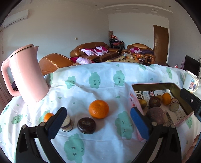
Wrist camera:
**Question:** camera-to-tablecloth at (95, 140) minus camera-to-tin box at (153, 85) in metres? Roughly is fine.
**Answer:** About -0.07 metres

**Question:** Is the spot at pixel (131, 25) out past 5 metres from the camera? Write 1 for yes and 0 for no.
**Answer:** 0

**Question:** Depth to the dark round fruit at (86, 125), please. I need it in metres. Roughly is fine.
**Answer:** About 0.14 metres

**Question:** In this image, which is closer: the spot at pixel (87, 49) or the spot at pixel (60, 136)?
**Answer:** The spot at pixel (60, 136)

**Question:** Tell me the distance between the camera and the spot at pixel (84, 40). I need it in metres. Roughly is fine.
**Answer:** About 2.64 metres

